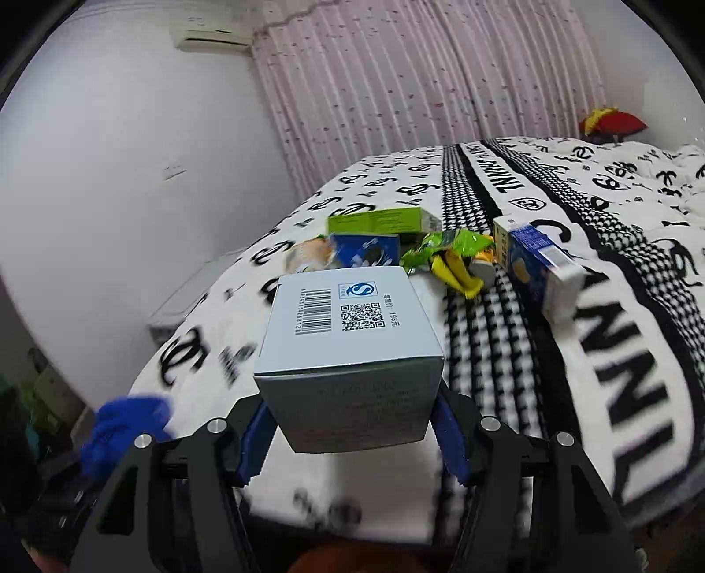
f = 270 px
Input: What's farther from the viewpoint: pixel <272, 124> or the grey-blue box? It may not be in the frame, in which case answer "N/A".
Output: Pixel <272, 124>
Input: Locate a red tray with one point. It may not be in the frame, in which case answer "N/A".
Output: N/A
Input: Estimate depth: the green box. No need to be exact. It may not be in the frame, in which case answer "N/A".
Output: About 32 cm
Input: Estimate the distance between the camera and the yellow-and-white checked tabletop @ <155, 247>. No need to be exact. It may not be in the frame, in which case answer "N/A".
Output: N/A
